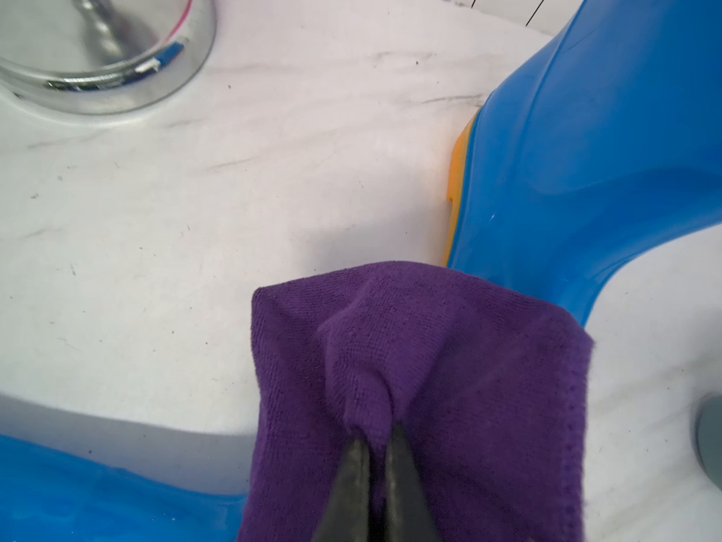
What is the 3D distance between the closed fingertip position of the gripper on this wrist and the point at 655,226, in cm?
11.5

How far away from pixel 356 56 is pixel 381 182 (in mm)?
103

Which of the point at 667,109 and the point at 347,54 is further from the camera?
the point at 347,54

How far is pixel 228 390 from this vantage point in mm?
185

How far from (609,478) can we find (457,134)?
0.264 m

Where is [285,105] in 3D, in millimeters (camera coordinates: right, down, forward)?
(-55, -113, 226)

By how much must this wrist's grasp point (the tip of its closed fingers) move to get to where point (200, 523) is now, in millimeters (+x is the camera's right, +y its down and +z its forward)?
(-89, 71, 67)

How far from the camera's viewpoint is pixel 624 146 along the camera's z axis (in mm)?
101

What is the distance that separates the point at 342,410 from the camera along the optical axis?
0.090 metres

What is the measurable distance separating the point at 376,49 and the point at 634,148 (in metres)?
0.215

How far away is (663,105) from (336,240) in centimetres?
16.8

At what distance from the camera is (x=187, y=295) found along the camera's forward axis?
7.56 inches

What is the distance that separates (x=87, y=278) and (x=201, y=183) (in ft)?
0.269

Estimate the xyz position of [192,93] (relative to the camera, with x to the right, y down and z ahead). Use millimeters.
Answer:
(-117, -115, 218)

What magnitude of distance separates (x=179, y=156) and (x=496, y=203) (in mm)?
203

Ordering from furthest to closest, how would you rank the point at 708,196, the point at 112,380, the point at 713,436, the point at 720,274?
1. the point at 720,274
2. the point at 713,436
3. the point at 112,380
4. the point at 708,196

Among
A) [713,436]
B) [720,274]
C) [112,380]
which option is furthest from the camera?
[720,274]

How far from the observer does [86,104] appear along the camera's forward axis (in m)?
0.200

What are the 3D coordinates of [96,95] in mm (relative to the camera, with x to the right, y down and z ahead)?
(-162, -101, 196)

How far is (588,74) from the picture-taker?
4.66 inches

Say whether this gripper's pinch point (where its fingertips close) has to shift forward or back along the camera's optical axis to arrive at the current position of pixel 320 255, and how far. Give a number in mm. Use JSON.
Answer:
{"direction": "forward", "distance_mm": 113}

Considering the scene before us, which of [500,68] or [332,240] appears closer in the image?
[332,240]

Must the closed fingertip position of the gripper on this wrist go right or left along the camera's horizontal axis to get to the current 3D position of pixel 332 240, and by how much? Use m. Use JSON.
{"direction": "left", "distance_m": 0.025}

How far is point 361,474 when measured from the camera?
2.86 inches

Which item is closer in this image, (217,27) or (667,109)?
(667,109)

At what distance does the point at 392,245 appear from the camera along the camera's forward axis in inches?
8.55

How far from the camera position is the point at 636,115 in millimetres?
97
